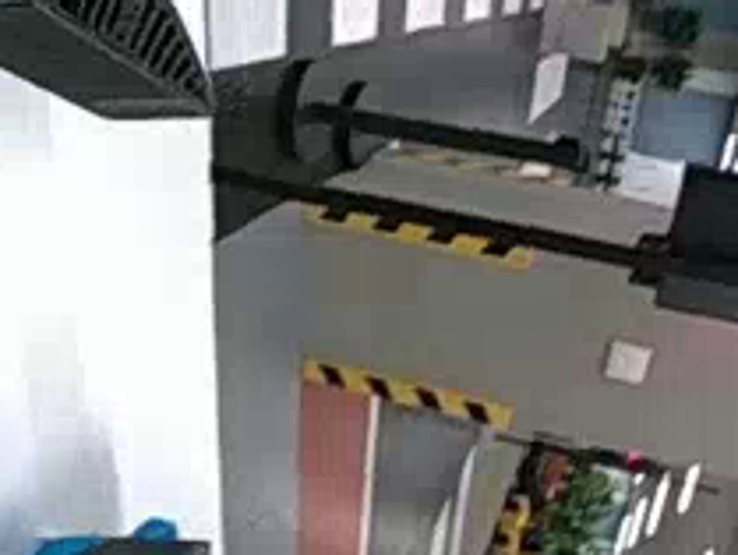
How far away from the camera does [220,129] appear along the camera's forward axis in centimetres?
211.3

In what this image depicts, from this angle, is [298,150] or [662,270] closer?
[662,270]

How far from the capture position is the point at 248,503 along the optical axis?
276.2cm

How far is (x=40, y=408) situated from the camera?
0.512 meters

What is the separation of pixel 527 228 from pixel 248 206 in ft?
3.203

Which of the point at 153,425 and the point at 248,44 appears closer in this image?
the point at 153,425

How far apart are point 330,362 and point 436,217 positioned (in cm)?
127.4

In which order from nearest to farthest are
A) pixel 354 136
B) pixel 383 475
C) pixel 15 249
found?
1. pixel 15 249
2. pixel 354 136
3. pixel 383 475

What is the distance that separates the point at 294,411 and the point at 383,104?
4.267 ft

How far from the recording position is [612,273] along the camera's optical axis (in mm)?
2348

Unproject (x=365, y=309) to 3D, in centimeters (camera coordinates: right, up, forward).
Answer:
(-0.2, -11.5, 273.0)

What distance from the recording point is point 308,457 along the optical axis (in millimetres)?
3248

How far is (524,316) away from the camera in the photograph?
2.515 meters

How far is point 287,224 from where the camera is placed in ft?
8.449

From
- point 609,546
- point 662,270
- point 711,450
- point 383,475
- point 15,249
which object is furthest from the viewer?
point 609,546

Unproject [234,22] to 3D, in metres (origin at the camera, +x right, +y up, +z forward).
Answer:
(-0.327, 0.642, 2.057)

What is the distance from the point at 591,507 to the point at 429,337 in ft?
30.955

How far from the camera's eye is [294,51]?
2415mm

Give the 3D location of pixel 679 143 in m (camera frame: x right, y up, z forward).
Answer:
(5.481, 2.386, 12.986)

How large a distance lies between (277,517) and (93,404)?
2639 millimetres

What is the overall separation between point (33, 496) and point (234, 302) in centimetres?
183.1

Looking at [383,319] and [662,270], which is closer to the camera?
[662,270]

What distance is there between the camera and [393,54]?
10.489ft
